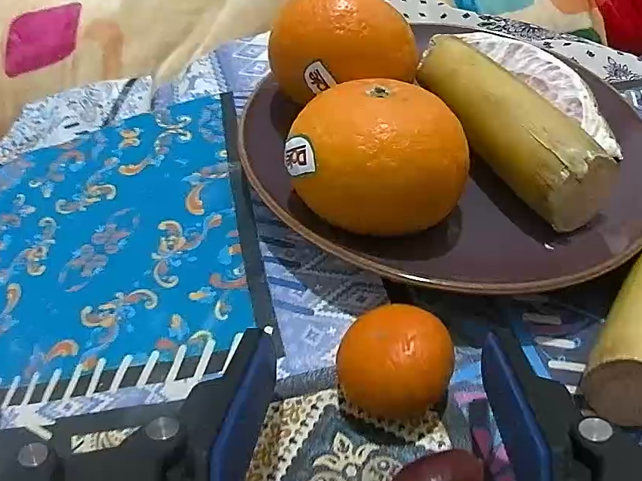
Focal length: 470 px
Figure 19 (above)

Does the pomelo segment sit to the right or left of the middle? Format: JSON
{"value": "right"}

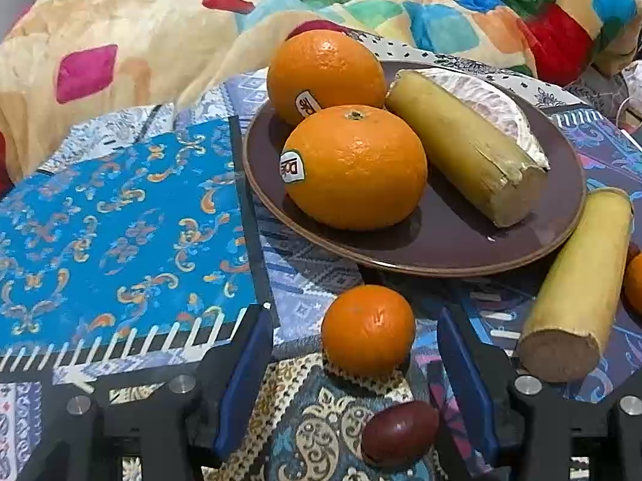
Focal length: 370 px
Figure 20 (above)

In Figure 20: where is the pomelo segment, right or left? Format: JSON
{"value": "right"}

